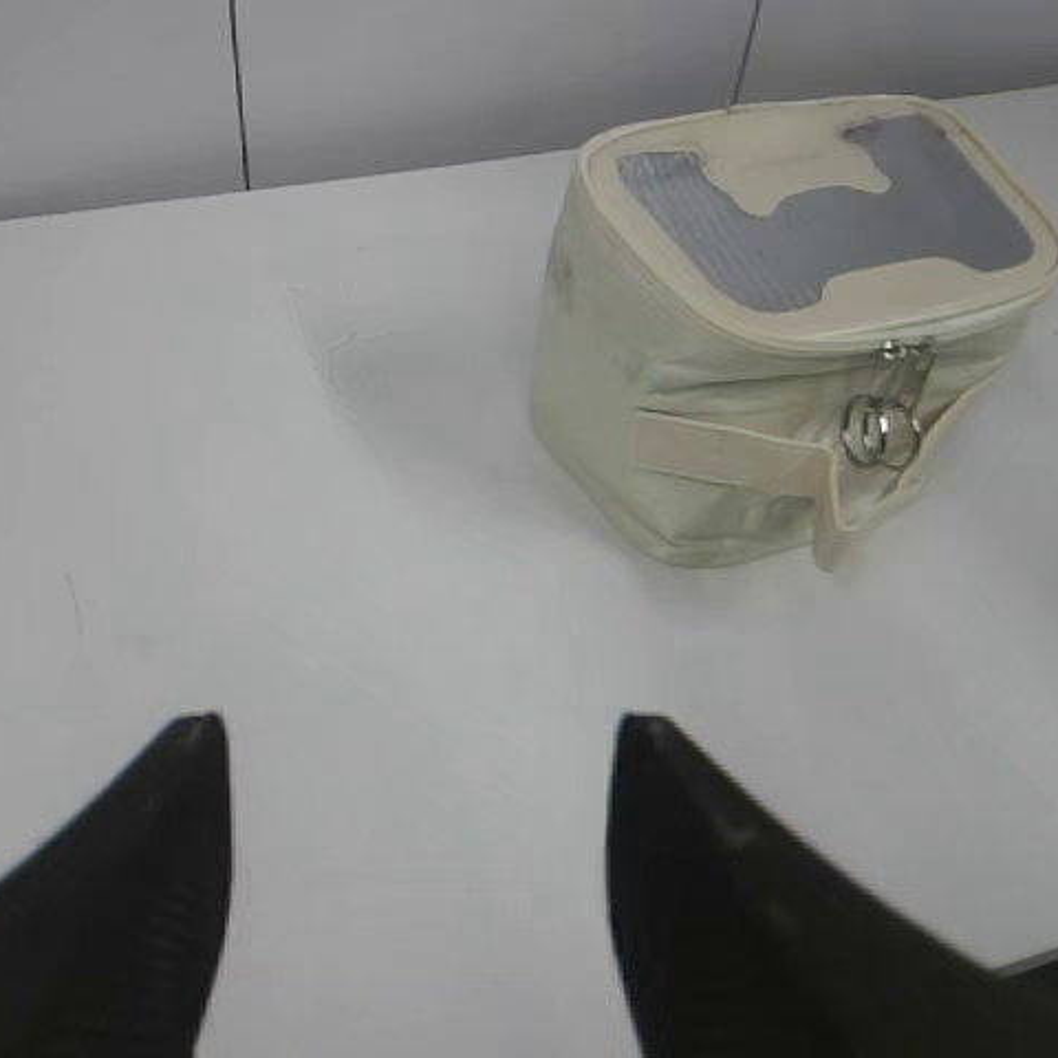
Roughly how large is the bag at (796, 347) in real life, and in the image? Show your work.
Real span ≈ 19.6 cm
Opposite edges: (793, 545), (800, 104)
Apparent span = √((800 − 793)² + (545 − 104)²) = 441 px
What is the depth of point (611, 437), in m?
0.474
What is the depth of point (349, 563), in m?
0.485
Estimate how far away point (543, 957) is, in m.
0.361
